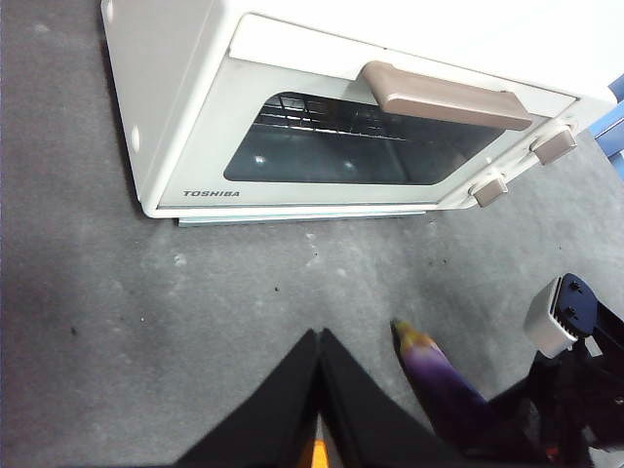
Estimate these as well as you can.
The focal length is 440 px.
**Question:** how far apart the surface at [388, 322] and the surface at [550, 324]
(Unit: inches)
**Answer:** 5.9 in.

**Question:** Need to know if the surface at [133, 293] is further from the camera than the surface at [365, 436].
**Answer:** Yes.

**Question:** What depth does the camera see the surface at [550, 324] at (inches)?
**Answer:** 11.3 in.

